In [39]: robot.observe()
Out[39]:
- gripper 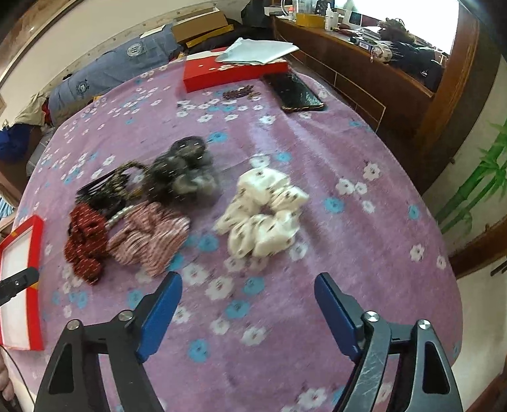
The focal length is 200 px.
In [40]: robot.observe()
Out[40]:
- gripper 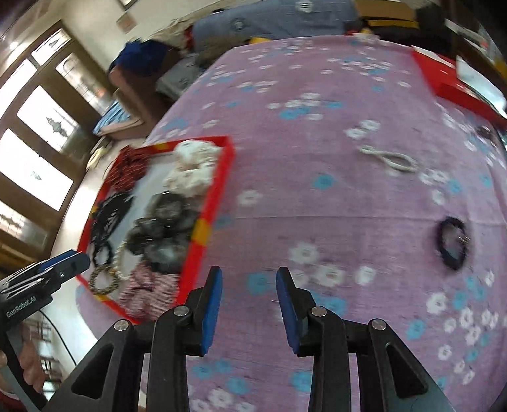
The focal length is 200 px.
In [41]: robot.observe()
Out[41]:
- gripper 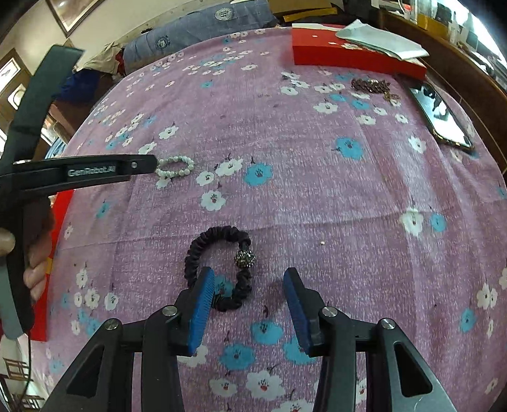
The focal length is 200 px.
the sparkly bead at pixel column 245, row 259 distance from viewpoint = 12.9 cm.
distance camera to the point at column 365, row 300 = 10.5 cm.
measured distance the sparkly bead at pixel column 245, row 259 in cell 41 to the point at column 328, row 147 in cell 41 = 12.1 cm.
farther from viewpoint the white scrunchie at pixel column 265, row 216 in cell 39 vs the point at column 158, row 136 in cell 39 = The point at column 158, row 136 in cell 39.
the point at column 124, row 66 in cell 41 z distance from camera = 128.6 cm.
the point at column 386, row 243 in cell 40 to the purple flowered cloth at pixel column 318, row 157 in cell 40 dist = 13.0 cm.
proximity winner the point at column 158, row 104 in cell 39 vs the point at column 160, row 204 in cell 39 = The point at column 160, row 204 in cell 39.
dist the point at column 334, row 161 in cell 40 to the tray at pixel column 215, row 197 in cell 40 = 15.0 cm.
